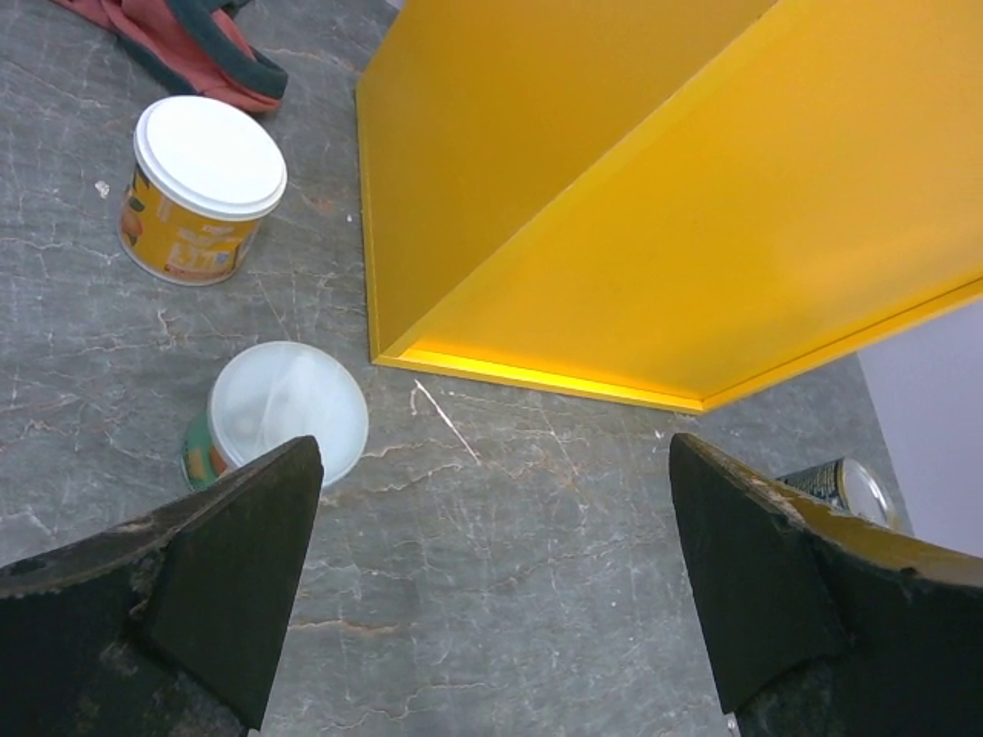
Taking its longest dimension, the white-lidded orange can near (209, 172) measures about 0.09 m.
